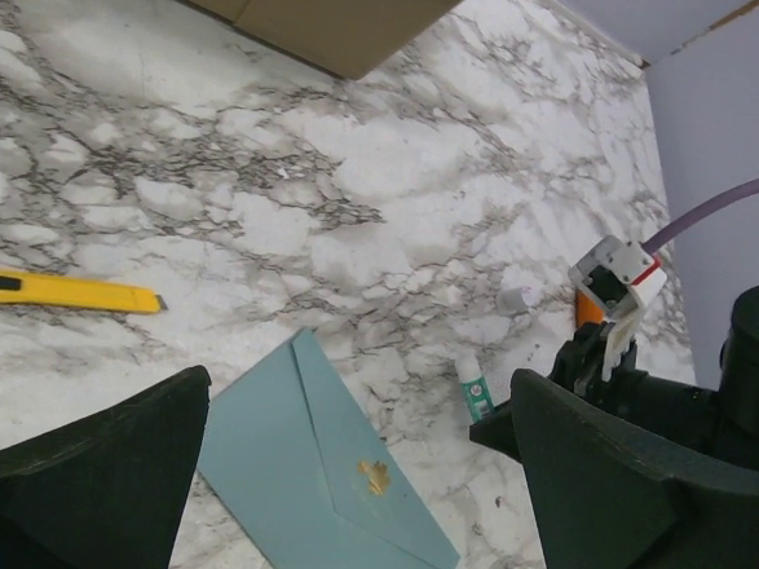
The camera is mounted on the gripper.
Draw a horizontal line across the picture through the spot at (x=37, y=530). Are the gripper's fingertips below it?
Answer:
Nope
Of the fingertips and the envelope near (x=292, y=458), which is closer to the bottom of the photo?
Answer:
The envelope near (x=292, y=458)
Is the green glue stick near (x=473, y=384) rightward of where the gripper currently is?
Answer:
Yep
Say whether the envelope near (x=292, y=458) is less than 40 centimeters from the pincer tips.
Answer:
Yep
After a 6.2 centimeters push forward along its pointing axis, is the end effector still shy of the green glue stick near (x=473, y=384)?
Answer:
Yep
